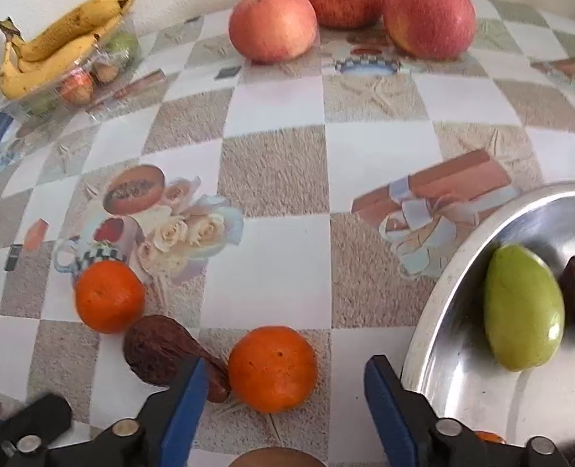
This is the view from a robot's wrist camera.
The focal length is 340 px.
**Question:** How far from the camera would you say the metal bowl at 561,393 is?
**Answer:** About 0.108 meters.

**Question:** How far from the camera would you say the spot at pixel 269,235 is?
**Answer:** About 0.178 meters.

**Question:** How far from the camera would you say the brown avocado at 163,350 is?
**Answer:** About 0.130 meters.

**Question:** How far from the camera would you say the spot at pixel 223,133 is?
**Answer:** About 0.218 meters.

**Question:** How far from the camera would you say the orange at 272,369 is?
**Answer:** About 0.118 meters.

